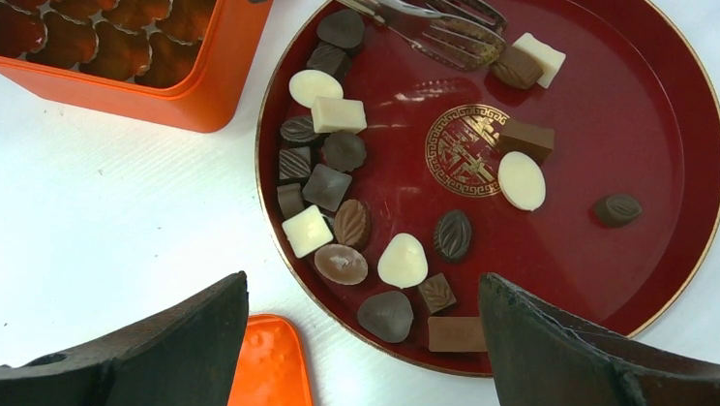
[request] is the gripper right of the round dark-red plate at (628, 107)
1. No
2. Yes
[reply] 1. No
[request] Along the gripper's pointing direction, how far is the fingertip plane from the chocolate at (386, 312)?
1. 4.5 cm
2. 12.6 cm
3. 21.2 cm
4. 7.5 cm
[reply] 1. 4.5 cm
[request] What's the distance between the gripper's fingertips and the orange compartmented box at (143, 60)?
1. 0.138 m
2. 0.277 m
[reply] 2. 0.277 m
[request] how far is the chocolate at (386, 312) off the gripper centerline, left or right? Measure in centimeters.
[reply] Right: 1.5 cm.
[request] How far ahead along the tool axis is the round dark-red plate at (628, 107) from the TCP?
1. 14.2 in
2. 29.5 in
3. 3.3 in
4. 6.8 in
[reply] 4. 6.8 in
